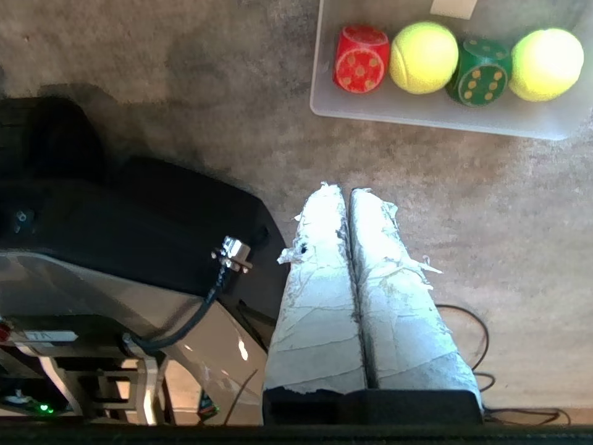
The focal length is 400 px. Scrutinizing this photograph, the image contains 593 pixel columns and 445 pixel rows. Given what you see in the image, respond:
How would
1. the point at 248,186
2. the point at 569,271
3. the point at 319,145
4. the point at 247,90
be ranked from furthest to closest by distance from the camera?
the point at 569,271
the point at 248,186
the point at 319,145
the point at 247,90

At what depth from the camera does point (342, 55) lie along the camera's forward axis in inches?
14.82

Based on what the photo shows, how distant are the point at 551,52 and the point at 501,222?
0.964 feet

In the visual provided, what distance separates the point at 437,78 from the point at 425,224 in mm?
282

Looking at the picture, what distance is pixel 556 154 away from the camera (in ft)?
1.644

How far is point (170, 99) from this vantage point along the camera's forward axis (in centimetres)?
48.2

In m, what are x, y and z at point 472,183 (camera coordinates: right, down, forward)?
(0.242, -0.053, 0.541)

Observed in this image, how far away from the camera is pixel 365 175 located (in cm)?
54.6

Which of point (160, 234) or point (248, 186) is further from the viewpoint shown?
point (248, 186)

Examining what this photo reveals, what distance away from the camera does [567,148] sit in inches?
19.40

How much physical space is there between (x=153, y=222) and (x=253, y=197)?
19.8cm

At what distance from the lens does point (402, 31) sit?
0.375m

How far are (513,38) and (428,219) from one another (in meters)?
0.275

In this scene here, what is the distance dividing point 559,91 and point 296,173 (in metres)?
0.316

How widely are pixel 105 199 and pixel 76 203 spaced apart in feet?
0.077

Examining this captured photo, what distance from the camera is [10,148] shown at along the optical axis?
1.328 ft

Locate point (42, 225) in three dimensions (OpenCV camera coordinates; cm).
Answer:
(-19.1, 0.2, 30.7)

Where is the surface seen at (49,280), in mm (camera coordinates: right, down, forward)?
(-195, 46, 320)

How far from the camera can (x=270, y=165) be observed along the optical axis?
1.789 ft

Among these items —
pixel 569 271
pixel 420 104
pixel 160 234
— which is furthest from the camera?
pixel 569 271

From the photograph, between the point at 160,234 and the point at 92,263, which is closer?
the point at 92,263

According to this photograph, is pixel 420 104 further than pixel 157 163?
No

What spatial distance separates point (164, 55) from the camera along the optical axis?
0.445 metres
